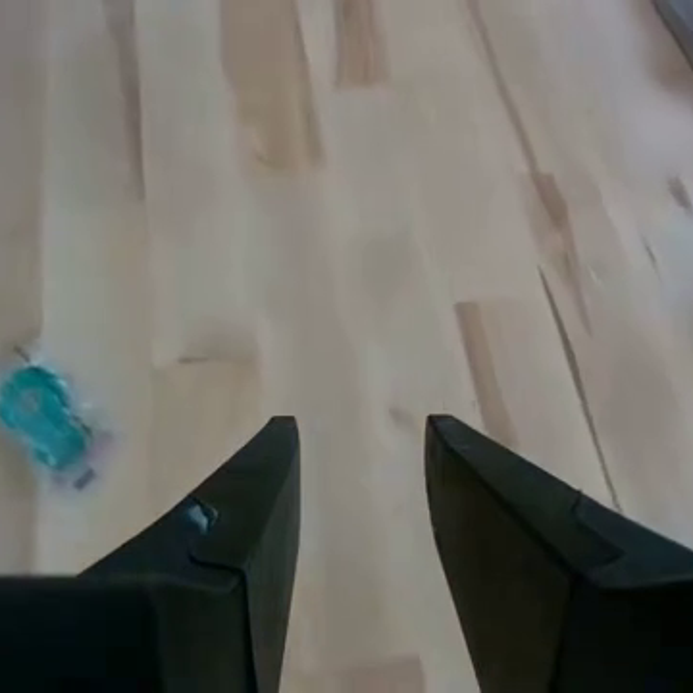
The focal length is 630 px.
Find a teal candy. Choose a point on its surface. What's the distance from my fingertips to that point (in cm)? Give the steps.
Where the fingertips would meet: pixel (380, 450), depth ≈ 10.9 cm
Teal candy: pixel (33, 397), depth ≈ 24.0 cm
Forward = object depth - fingertip depth = 24.0 - 10.9 = 13.1 cm
Right of the fingertips ≈ -12.0 cm
Down from the fingertips ≈ 0.2 cm
Total distance = √(forward² + right² + down²) = √(13.1² + (-12.0)² + 0.2²) = 17.8 cm
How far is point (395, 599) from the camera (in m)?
0.230
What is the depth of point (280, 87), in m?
0.321
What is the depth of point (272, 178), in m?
0.300
